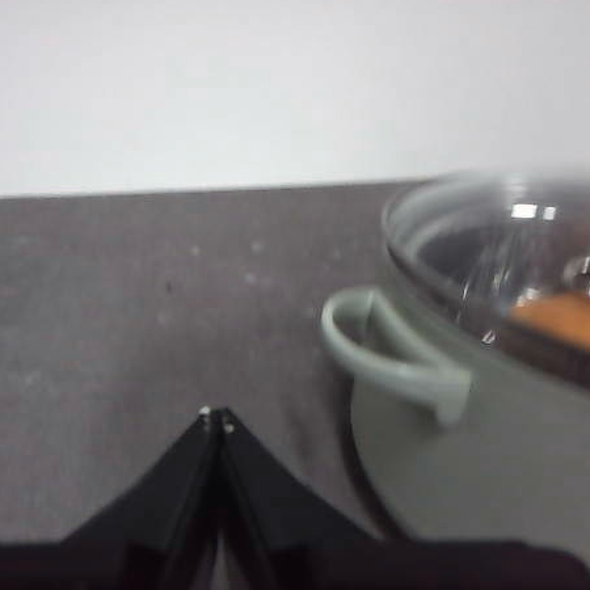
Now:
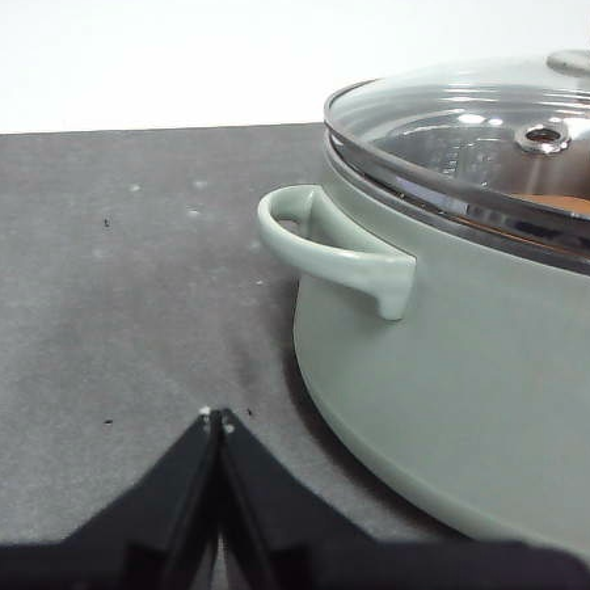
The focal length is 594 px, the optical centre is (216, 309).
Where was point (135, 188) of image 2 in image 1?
[196, 251]
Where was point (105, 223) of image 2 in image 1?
[168, 287]
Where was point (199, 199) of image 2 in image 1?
[257, 264]
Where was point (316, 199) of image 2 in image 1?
[375, 304]
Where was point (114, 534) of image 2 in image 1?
on the gripper
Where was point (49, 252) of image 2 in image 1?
[117, 317]
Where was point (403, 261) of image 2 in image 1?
[458, 376]
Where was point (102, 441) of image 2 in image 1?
hidden
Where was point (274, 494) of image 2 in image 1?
on the gripper
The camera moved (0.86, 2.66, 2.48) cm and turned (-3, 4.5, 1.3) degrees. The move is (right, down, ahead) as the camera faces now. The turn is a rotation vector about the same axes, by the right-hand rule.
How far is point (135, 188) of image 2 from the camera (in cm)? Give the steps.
Same point in image 1: (196, 251)
Lens distortion: small
With the camera's turn undone = (196, 251) rotated by (3, -4.5, -1.3) degrees = (147, 220)
Disparity in y = 220 − 188 = 32 px
Pixels from centre = 220 − 309 = -89 px
Depth = (focal length × move down − pixels from centre × move ahead) / disparity = (594 × 2.66 − (-89) × 2.48) / 32 = (1580.04 − (-220.72)) / 32 = 1800.76 / 32 = 56.3 cm
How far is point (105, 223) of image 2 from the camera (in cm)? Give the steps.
Same point in image 1: (168, 287)
Lens distortion: small
With the camera's turn undone = (168, 287) rotated by (3, -4.5, -1.3) degrees = (120, 257)
Disparity in y = 257 − 223 = 34 px
Pixels from centre = 257 − 309 = -52 px
Depth = (focal length × move down − pixels from centre × move ahead) / disparity = (594 × 2.66 − (-52) × 2.48) / 34 = (1580.04 − (-128.96)) / 34 = 1709 / 34 = 50.3 cm
